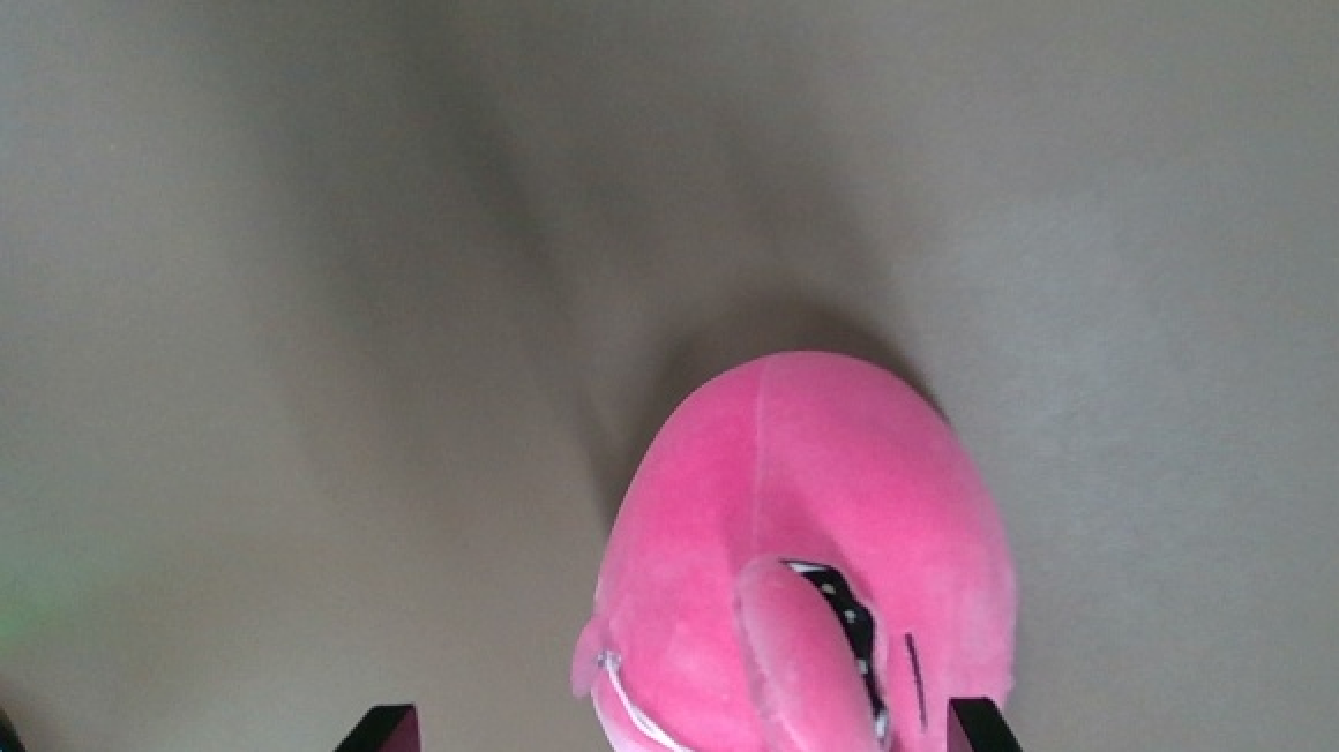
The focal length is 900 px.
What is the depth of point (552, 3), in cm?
38.5
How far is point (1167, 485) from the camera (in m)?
0.367
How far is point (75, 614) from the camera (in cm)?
48.3
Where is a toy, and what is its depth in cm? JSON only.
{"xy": [809, 584], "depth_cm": 23.0}
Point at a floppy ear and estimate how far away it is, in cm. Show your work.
Location: (809, 693)
Opposite edges: (751, 698), (856, 663)
Size in the image = √((856 − 751)² + (698 − 663)²) = 111 px
Actual size ≈ 2.7 cm
Distance from the camera = focal length × actual size ÷ size in the image = 900 × 2.7 ÷ 111 = 21.9 cm
